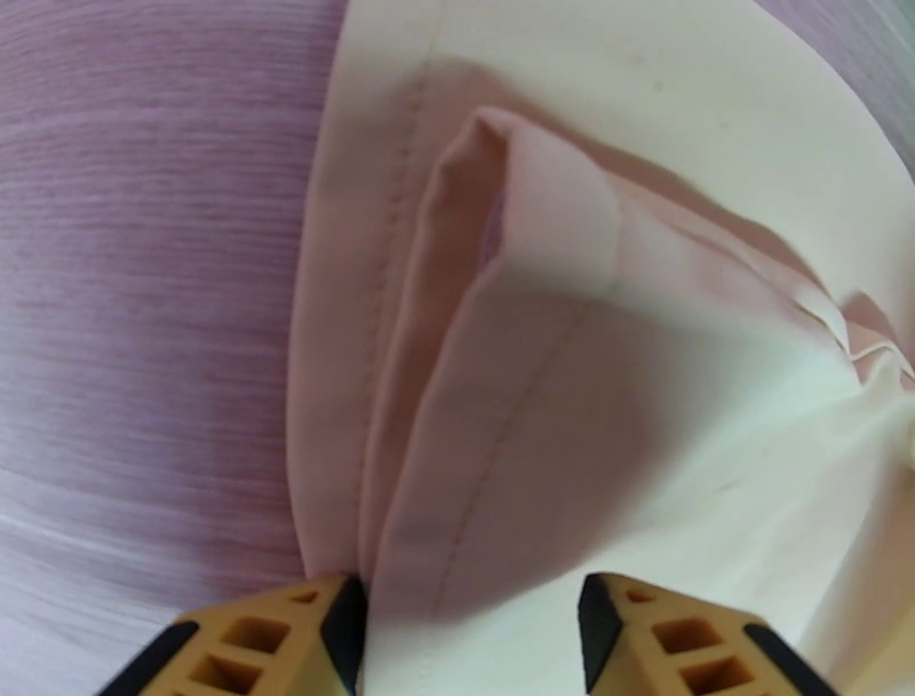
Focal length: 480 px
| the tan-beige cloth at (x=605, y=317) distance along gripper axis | 0.6 in |
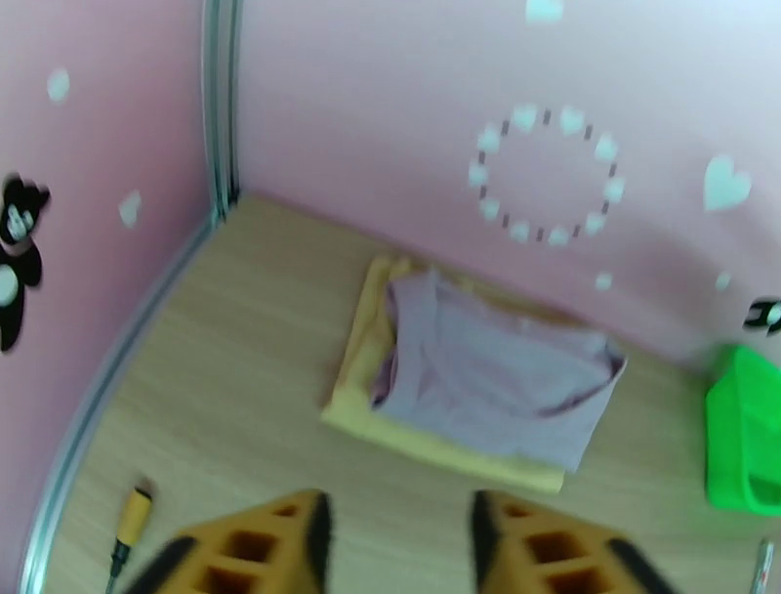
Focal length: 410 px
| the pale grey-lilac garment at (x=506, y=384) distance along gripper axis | 9.5 in |
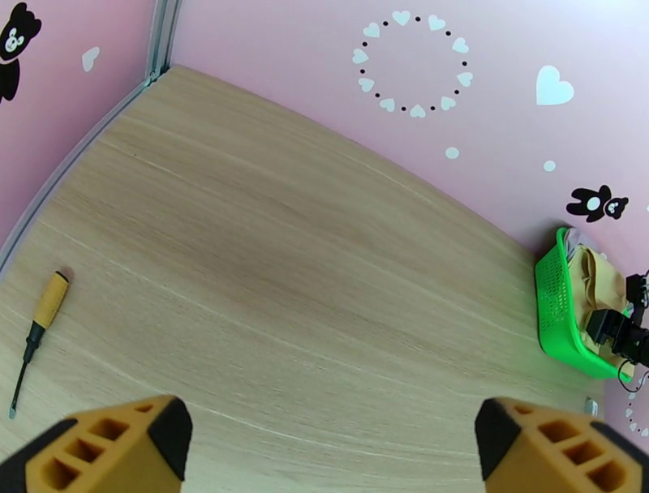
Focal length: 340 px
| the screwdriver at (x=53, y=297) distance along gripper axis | 5.0 in |
